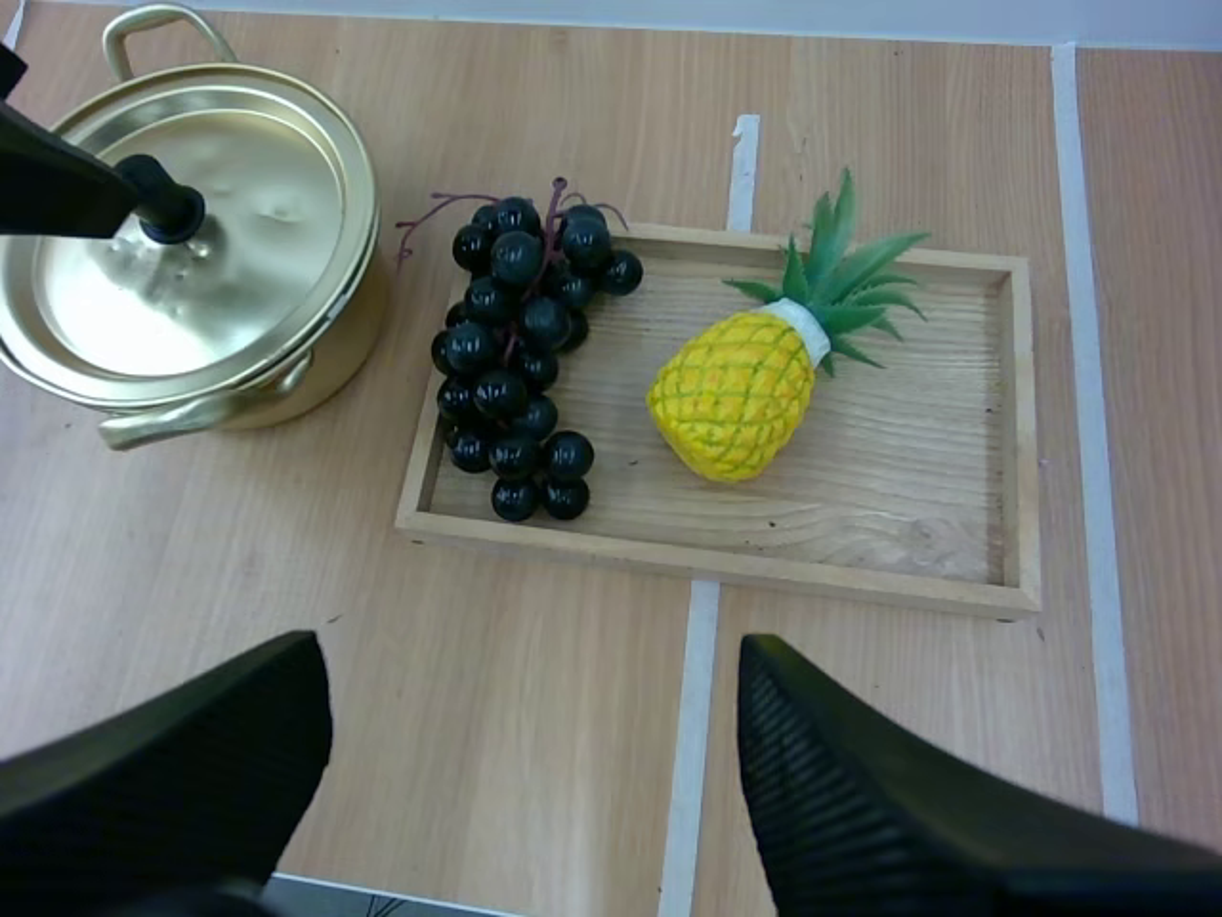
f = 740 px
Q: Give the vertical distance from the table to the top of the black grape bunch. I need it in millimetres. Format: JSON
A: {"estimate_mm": 70}
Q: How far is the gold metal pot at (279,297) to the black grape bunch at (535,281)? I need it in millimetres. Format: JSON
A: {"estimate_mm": 103}
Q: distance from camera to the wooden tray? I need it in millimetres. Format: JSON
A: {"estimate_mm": 318}
